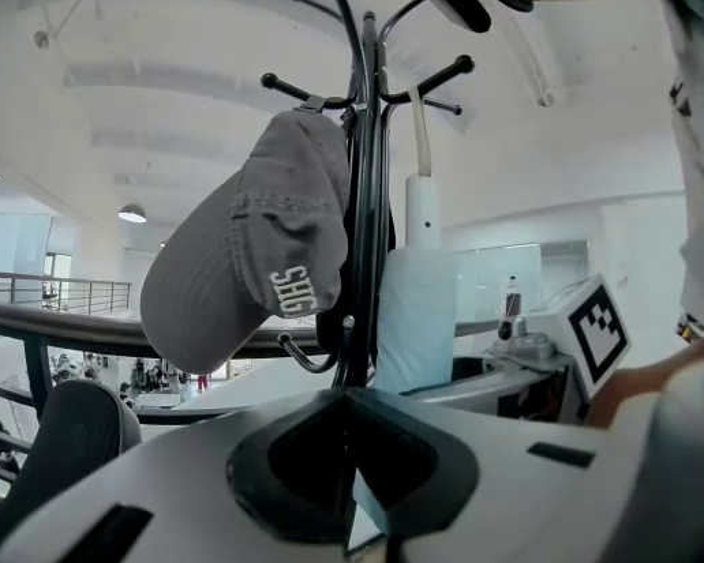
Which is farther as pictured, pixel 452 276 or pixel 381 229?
pixel 381 229

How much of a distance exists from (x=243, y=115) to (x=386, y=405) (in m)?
3.87

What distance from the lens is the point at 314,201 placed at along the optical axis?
0.13 metres

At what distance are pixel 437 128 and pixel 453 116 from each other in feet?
1.07

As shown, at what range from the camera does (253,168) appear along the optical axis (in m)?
0.12

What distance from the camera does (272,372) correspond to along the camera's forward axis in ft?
6.45

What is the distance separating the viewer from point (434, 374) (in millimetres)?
138

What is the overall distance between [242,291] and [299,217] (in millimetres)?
61

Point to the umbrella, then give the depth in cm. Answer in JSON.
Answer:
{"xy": [415, 315], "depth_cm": 14.4}

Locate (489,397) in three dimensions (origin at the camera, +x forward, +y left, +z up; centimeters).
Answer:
(9.7, -7.9, -6.6)

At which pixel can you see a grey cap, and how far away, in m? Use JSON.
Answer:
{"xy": [248, 261], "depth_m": 0.120}

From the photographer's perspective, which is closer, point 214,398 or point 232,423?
point 232,423

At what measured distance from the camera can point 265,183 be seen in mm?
122

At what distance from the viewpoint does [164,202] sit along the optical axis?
349.6 centimetres

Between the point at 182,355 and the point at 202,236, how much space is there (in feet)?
0.28

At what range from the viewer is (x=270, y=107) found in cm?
237.5

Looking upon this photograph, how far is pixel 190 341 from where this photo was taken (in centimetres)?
11.5

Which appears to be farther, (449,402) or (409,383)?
(409,383)

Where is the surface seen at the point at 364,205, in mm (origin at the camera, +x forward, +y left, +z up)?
(200, -13, 77)
